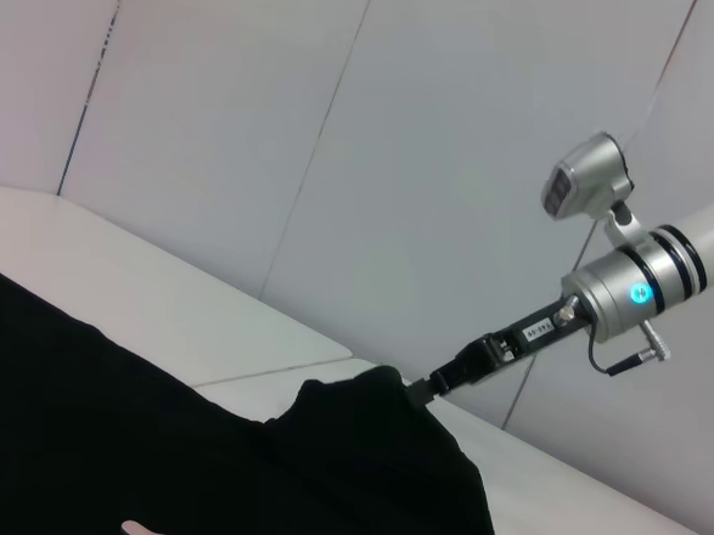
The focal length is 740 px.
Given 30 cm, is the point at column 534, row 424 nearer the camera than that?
no
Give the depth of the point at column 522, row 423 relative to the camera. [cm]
84 cm
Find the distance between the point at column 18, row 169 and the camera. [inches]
42 in
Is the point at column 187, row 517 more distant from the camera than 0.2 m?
yes
